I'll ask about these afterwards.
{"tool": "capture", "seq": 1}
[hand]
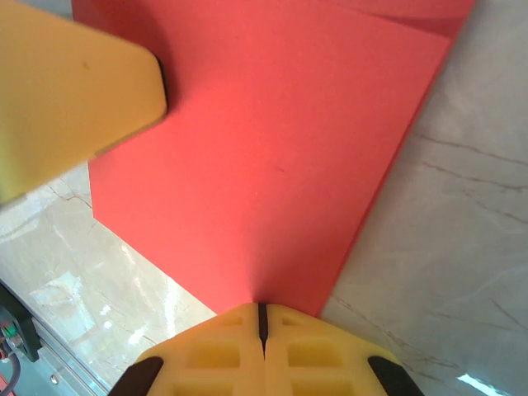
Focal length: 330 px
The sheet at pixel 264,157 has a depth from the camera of 7 centimetres.
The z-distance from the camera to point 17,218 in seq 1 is 19 centimetres.
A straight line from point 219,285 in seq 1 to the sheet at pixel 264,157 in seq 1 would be 5 centimetres long.
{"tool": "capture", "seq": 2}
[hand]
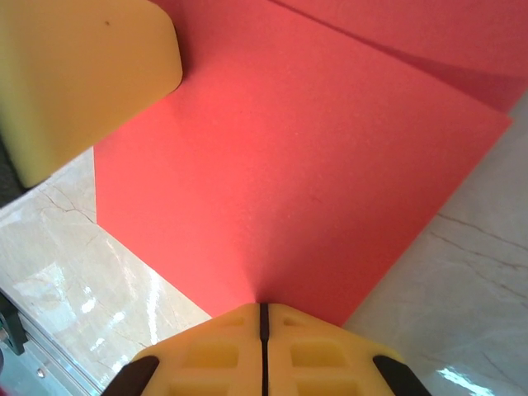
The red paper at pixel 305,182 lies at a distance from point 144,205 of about 6 centimetres.
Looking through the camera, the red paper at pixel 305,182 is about 7 centimetres away.
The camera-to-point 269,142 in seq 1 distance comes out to 7 centimetres.
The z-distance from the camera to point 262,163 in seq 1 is 7 centimetres.
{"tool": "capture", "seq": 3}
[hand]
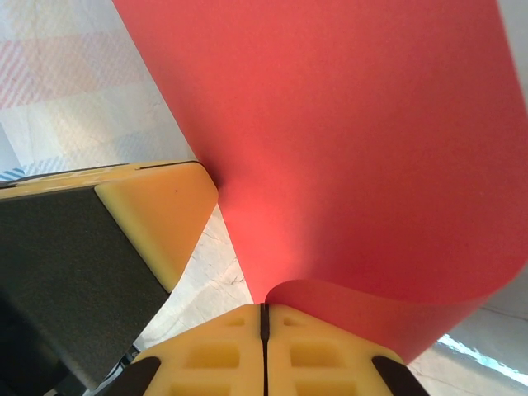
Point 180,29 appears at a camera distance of 10 centimetres.
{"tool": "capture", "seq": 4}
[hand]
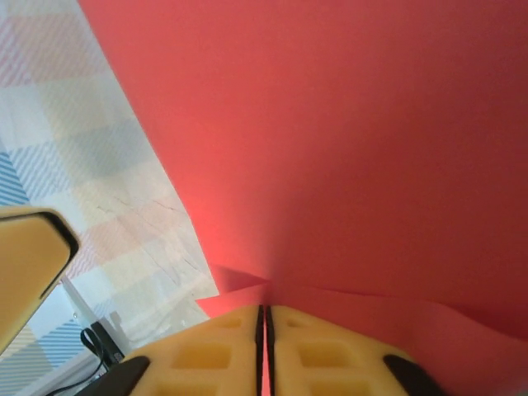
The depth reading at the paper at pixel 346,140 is 5 centimetres.
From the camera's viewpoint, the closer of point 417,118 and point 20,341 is point 417,118.
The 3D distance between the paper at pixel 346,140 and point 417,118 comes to 1 centimetre.
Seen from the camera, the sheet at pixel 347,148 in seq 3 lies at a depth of 7 centimetres.
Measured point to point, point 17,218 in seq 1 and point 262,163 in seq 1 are 19 centimetres apart.
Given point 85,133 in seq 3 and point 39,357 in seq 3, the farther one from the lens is point 85,133 in seq 3.
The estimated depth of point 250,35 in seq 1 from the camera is 6 centimetres.
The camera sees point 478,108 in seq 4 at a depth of 4 centimetres.
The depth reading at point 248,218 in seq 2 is 8 centimetres.
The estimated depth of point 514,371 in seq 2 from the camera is 6 centimetres.
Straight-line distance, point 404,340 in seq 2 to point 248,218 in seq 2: 4 centimetres.
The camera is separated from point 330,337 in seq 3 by 7 centimetres.
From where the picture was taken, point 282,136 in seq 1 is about 6 centimetres away.
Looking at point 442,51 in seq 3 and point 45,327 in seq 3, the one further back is point 45,327 in seq 3.
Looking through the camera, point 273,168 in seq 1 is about 7 centimetres away.
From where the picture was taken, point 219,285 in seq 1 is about 10 centimetres away.
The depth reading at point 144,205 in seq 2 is 10 centimetres.
